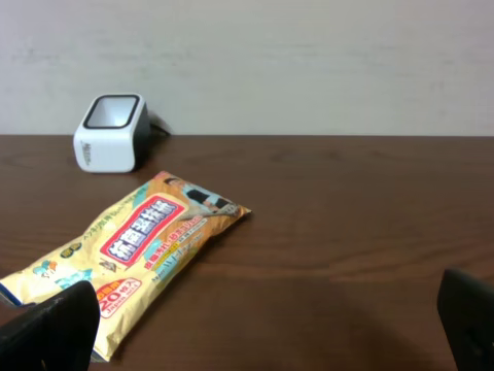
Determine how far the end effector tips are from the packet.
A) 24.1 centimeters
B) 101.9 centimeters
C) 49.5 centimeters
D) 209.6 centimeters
A

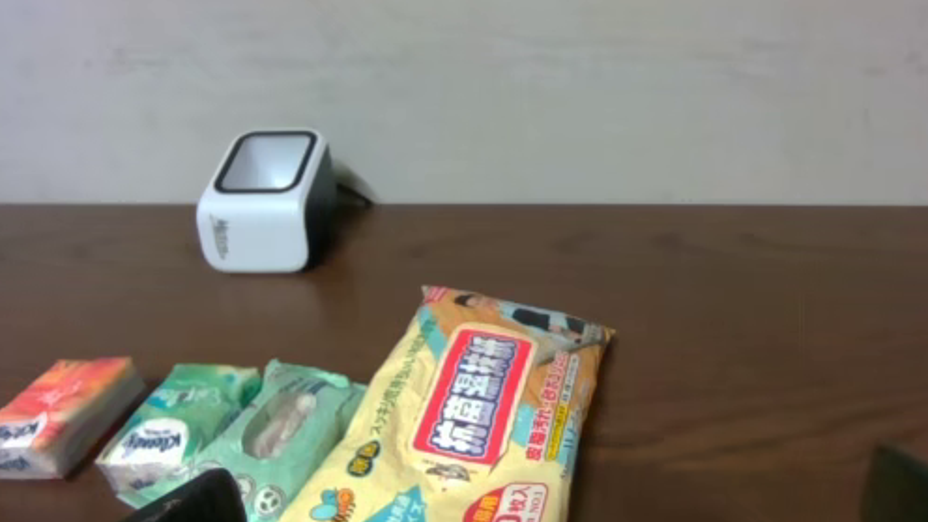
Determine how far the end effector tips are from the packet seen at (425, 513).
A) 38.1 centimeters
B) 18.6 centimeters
B

